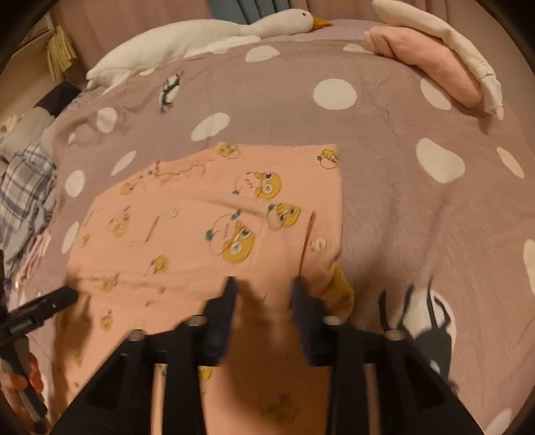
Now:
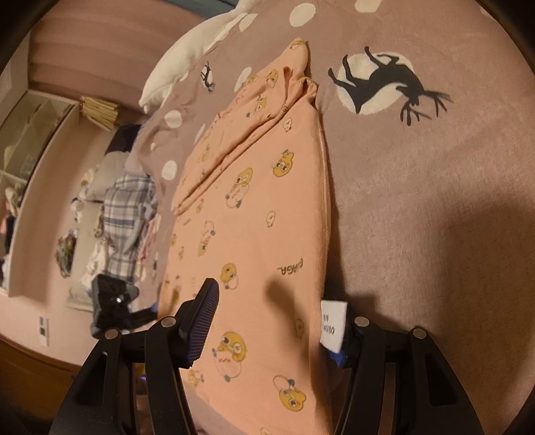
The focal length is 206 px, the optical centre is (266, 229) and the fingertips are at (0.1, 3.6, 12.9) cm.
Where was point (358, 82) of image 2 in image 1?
[404, 336]
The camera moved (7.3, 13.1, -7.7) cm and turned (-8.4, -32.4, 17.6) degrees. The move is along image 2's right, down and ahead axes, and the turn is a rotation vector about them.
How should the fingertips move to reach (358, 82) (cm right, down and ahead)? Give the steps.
Match in image 1: (404, 336)
Lens distortion: too large to triangulate
Depth by eye ≈ 11.3 cm
Right of the camera ≈ 6.8 cm
Down from the camera ≈ -11.0 cm
From the fingertips = (right, down, depth) − fingertips = (6.8, -11.0, 11.3) − (0.1, 3.6, 12.9) = (6.7, -14.6, -1.6) cm
Would the fingertips close on that exact spot? no
